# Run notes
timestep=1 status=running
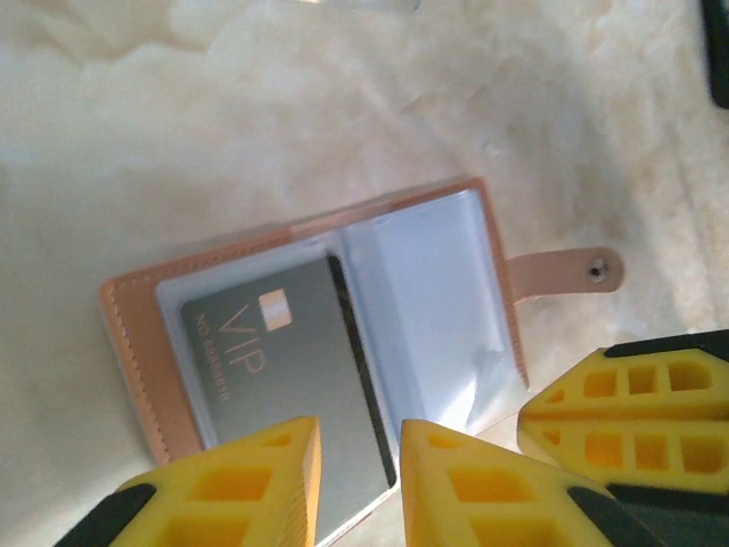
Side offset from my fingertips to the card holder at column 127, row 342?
left 6.2 cm
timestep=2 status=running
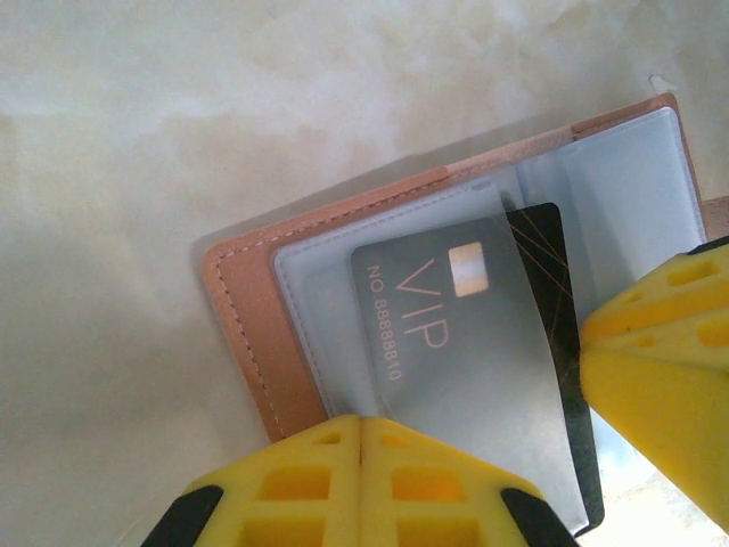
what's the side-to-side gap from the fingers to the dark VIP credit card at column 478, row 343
right 2.7 cm
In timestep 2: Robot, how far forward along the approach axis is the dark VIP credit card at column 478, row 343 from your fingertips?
1.7 cm
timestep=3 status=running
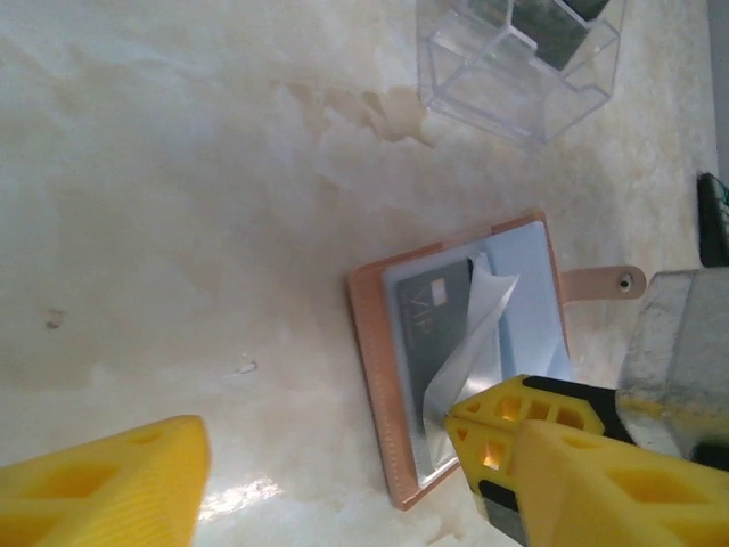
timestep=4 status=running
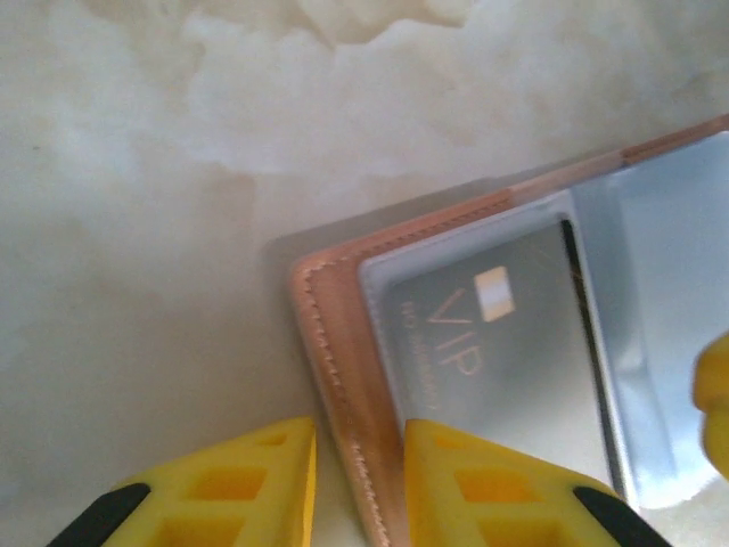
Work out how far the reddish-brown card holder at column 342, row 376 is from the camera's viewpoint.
9.4 cm
